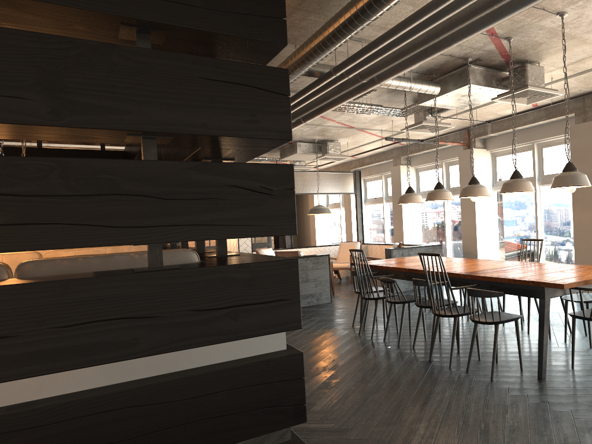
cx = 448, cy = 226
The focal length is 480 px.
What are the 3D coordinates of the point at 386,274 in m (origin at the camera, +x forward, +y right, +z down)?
(5.95, -0.77, 0.59)

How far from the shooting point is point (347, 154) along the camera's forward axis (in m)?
12.2

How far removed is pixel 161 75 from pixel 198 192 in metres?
0.42

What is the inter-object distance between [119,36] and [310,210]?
26.9 feet

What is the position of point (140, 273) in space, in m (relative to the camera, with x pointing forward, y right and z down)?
(1.64, -1.05, 0.16)

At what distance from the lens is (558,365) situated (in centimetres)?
420

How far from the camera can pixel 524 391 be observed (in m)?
3.63

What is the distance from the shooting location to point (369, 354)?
15.9ft

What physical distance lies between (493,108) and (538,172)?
1.54 metres

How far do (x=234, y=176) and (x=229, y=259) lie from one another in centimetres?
49

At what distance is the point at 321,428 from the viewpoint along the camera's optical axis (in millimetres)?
3145

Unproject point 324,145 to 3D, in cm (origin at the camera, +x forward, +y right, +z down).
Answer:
(1016, -264, -172)

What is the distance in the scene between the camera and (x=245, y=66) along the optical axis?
1855 millimetres

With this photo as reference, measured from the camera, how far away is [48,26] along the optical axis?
168 centimetres

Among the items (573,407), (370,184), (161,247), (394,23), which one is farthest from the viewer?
(370,184)

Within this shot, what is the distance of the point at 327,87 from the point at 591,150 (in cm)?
405

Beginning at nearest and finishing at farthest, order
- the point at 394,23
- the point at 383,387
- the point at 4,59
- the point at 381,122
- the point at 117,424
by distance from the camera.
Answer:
the point at 4,59 → the point at 117,424 → the point at 383,387 → the point at 394,23 → the point at 381,122

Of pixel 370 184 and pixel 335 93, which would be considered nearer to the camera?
pixel 335 93

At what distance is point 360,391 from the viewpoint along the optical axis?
3.81 metres

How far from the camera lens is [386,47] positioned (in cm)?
392

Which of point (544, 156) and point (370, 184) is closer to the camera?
point (544, 156)

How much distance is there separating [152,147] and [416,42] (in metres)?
2.50

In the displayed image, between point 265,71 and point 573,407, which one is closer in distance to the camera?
point 265,71
